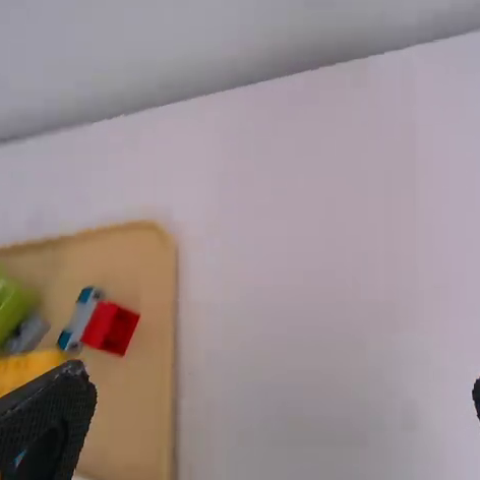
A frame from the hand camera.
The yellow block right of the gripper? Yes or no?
No
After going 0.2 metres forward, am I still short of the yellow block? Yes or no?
No
